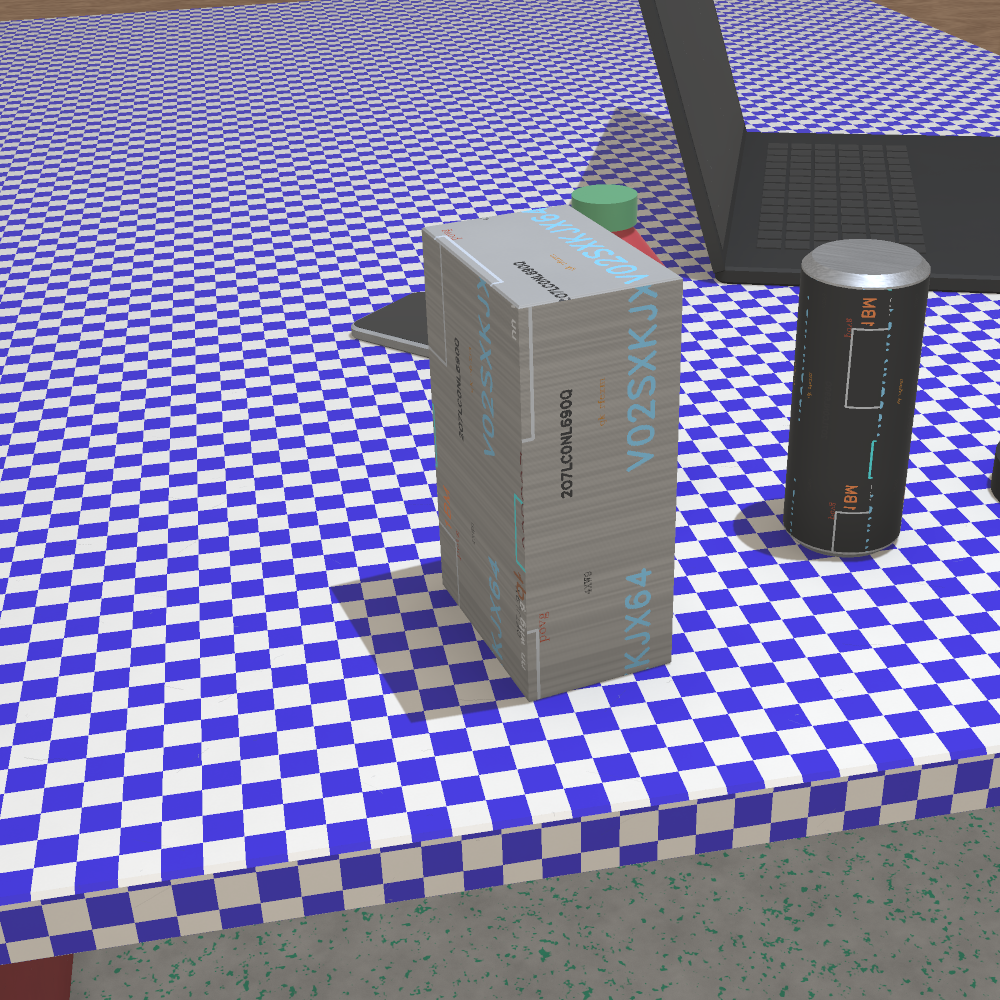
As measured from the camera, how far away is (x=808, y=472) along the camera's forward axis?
0.642m

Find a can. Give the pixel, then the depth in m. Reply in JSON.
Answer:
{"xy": [854, 394], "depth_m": 0.613}

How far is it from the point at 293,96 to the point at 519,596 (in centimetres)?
103.8

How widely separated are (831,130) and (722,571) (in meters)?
0.759

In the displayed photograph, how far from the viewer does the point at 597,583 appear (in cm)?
55.5

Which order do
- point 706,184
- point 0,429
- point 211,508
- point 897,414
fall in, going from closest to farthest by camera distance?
point 897,414, point 211,508, point 0,429, point 706,184

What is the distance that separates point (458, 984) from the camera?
159.6 centimetres

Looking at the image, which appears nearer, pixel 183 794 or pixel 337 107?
pixel 183 794

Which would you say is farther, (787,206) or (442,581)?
(787,206)

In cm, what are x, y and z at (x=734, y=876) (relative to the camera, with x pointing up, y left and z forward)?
(-44.7, -27.8, 172.8)

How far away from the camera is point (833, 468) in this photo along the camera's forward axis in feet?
2.075

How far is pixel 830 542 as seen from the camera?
2.132 ft

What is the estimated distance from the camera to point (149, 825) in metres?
0.513

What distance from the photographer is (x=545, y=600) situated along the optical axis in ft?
1.800

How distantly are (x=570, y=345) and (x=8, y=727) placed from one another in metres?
0.265

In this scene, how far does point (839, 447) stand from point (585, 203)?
0.156 meters

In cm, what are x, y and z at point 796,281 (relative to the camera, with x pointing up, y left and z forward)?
(14.3, -19.4, 95.2)

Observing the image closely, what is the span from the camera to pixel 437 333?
22.68 inches
